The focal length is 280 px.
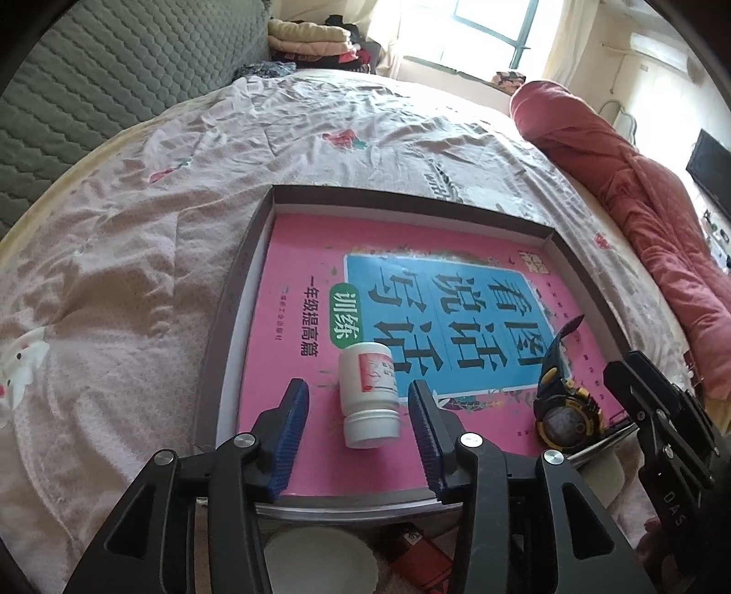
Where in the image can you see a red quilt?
(640, 192)

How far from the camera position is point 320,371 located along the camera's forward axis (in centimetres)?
14.7

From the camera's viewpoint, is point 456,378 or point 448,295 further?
point 448,295

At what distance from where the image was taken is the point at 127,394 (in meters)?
0.112

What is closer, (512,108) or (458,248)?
(458,248)

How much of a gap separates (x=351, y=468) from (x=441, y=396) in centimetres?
6.4

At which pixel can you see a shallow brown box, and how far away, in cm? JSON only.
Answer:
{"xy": [256, 224], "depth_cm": 18.1}

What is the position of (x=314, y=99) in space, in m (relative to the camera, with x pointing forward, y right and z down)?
(0.500, -0.105, -0.487)

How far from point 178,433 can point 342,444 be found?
85 millimetres

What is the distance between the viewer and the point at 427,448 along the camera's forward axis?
0.265 ft

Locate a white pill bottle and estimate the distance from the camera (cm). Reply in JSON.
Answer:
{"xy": [369, 394], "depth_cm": 11.8}

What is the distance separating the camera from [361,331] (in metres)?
0.168

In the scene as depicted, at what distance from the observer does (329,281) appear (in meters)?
0.189

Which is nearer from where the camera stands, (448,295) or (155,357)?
(155,357)

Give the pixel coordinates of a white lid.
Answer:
(319,562)

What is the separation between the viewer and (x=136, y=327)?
0.143 meters

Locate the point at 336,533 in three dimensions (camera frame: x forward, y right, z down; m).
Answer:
(0.088, -0.010, 0.089)

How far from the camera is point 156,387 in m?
0.122

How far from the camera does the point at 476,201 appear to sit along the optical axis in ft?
1.079

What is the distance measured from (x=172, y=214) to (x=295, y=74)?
1.271 meters

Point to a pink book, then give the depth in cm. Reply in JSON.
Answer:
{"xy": [301, 283], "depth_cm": 18.4}

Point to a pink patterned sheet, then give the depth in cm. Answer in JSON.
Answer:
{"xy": [136, 255], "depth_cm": 16.2}

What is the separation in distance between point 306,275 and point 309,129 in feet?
1.086
